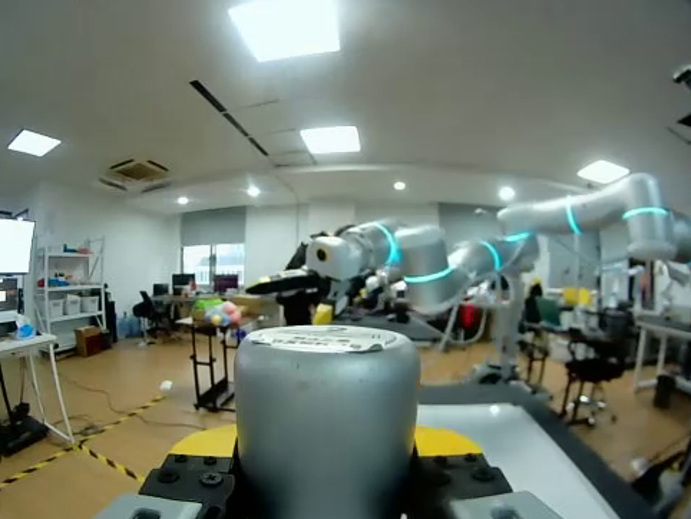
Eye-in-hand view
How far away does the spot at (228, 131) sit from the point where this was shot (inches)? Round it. The depth is 112 inches.
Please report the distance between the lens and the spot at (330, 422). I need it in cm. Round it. Roughly 6 centimetres from the viewpoint.
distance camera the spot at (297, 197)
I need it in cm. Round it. It's about 500 centimetres away.
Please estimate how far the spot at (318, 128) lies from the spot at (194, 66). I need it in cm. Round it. Around 151 centimetres.
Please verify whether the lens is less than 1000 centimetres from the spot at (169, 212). yep
